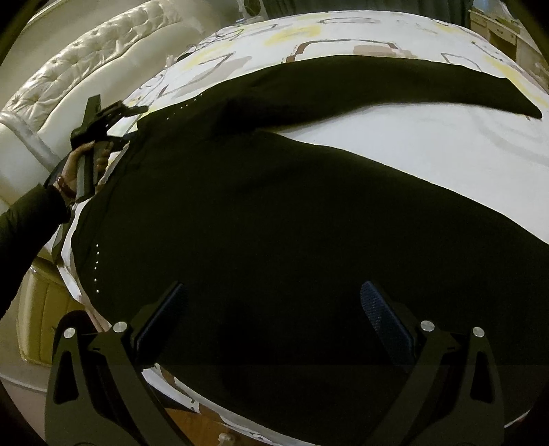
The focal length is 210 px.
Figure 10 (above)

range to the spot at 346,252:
13 cm
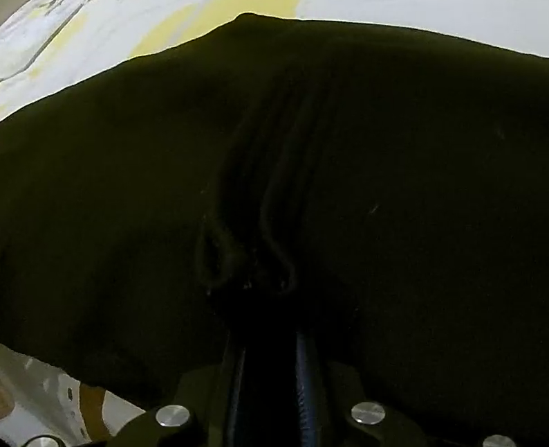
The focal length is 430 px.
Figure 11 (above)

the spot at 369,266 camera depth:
12 cm
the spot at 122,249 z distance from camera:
17 cm
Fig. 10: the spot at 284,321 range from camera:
12 cm
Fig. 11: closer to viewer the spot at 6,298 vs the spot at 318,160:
The spot at 318,160
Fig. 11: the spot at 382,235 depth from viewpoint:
13 cm
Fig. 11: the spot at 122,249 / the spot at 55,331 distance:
5 cm
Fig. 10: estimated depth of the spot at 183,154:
22 cm
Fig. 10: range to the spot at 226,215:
16 cm
